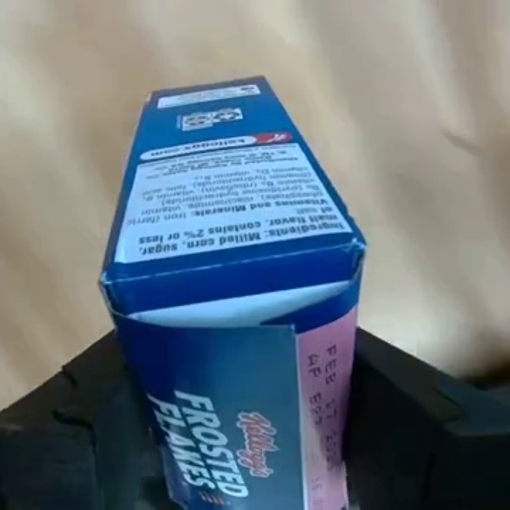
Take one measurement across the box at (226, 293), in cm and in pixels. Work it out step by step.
Physical size ≈ 3.5 cm
Endpoints: (104, 293), (359, 293)
Size in the image = 359 - 104 = 255 px
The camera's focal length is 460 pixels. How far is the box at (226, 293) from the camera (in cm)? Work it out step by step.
Distance = focal length * physical size / size in the image = 460 * 3.5 / 255 = 6.3 cm
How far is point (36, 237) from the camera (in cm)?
25.7
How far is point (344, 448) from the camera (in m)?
0.085
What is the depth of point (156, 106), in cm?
11.2
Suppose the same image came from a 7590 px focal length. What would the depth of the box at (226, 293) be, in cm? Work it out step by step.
Distance = focal length * physical size / size in the image = 7590 * 3.5 / 255 = 104.2 cm
